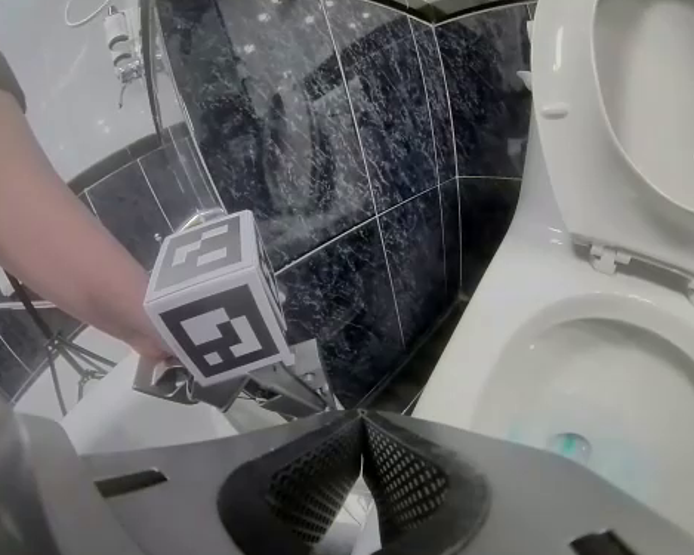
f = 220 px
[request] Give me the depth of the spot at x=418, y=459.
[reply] approx. 6 cm
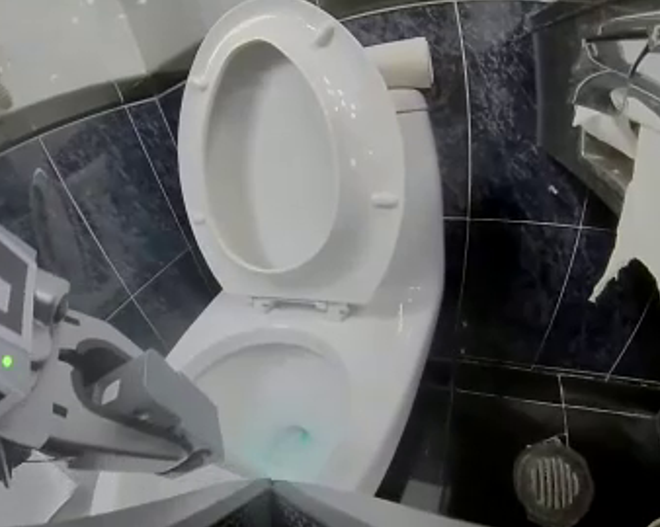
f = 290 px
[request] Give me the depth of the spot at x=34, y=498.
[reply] approx. 28 cm
